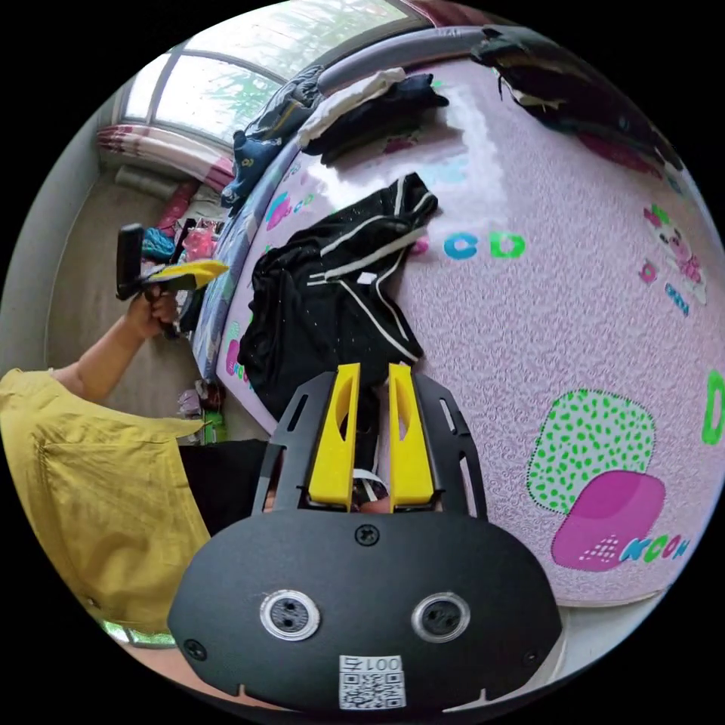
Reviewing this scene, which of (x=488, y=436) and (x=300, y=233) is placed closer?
(x=488, y=436)

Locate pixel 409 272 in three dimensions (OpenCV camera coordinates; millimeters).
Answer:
(59, -123, 250)

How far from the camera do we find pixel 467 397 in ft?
0.65

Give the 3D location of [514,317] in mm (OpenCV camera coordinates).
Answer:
(148, -50, 173)

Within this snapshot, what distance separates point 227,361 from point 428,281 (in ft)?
2.26

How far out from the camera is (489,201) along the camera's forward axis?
18.5cm

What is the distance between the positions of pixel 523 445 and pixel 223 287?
94.1 centimetres

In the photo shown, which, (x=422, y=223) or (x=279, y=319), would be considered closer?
(x=422, y=223)

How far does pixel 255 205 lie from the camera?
0.65m

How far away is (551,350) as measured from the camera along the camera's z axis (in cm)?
14.9

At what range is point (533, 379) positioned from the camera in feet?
0.52

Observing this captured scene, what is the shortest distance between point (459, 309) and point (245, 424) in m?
2.38

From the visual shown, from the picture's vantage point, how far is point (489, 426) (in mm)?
181

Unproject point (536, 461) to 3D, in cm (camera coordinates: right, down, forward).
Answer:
(16.2, 8.7, 14.8)

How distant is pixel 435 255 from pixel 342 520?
0.27 metres

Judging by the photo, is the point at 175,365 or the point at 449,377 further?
the point at 175,365

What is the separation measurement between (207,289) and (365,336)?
3.904 ft

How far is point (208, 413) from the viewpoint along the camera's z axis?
240.6 cm

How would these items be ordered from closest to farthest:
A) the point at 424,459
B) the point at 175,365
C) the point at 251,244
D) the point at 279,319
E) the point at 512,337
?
the point at 424,459 → the point at 512,337 → the point at 279,319 → the point at 251,244 → the point at 175,365

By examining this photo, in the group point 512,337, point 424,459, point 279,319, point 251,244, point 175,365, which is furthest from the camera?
point 175,365

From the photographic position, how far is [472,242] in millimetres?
201

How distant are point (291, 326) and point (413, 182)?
0.32 meters

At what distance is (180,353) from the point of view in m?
2.22
